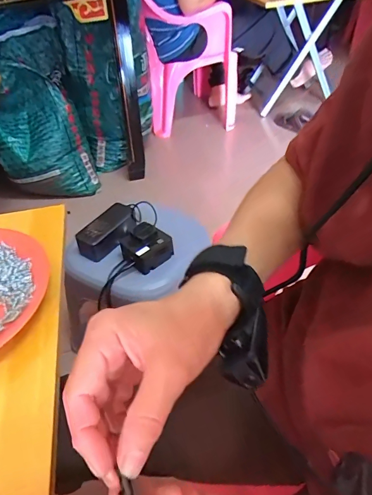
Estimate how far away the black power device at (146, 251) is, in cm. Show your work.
Endpoints: (134, 267), (168, 234)
Real span ≈ 8.9 cm
Span in pixels = √((168 − 134)² + (267 − 234)²) = 47 px
Focal length ≈ 360 px
Depth = focal length × real span / span in pixels = 360 × 8.9 / 47 = 68.2 cm
